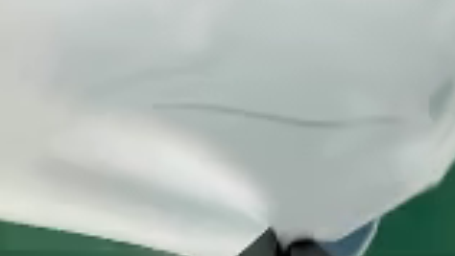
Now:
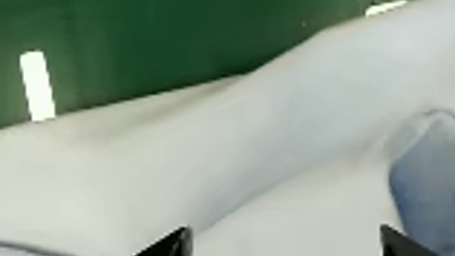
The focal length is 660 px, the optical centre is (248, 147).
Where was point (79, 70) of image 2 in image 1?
out of view
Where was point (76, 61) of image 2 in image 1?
out of view
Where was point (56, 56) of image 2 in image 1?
out of view
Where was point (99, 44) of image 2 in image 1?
out of view
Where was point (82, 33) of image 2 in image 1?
out of view
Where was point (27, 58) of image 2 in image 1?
out of view
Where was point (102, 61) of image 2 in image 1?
out of view
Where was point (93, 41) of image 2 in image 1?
out of view
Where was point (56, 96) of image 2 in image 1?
out of view
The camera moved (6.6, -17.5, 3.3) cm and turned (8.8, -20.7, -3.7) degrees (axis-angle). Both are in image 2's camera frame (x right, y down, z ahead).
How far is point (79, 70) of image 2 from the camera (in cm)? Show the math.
Same point in image 1: out of view, so can't triangulate
Depth ≈ 31.7 cm
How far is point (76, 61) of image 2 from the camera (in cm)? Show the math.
Same point in image 1: out of view, so can't triangulate
Depth ≈ 31.8 cm
